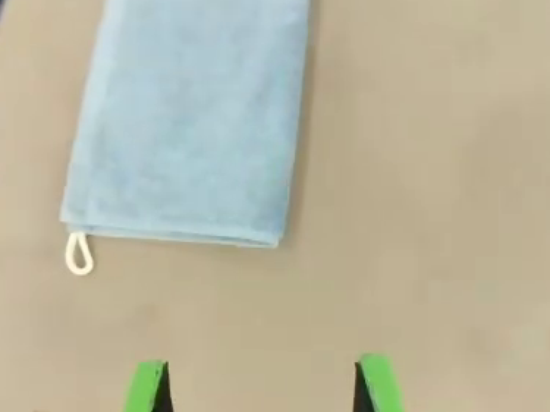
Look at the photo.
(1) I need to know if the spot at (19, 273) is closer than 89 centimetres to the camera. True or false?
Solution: True
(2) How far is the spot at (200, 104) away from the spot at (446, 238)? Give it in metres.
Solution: Estimated: 0.218 metres.
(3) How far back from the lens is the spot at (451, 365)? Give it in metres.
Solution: It's about 0.376 metres away.
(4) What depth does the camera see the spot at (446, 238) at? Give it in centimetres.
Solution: Roughly 39.4 centimetres.
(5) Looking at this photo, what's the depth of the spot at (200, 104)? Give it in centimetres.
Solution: Around 41.2 centimetres.
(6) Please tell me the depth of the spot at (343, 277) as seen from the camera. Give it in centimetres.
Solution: I'd estimate 38.8 centimetres.
